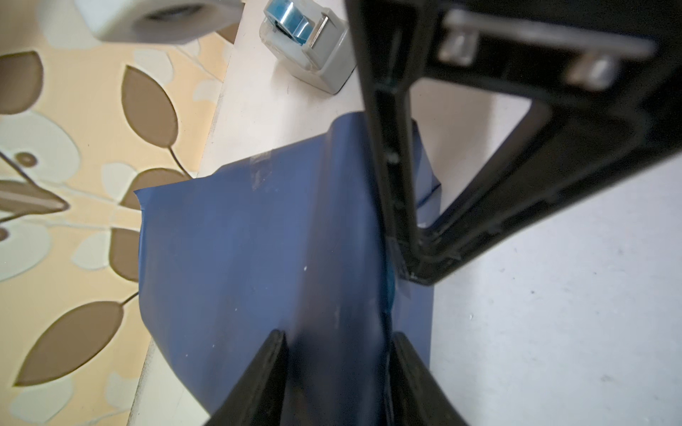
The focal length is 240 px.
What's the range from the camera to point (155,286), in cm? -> Point (155,286) sits about 20.9cm away.
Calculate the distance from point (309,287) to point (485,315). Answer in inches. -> Best guess: 3.6in.
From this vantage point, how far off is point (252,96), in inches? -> Close to 14.0in.
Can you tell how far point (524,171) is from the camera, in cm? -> It's about 6.5cm away.
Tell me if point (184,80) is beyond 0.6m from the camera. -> no
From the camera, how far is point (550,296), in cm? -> It's 10.6cm away.
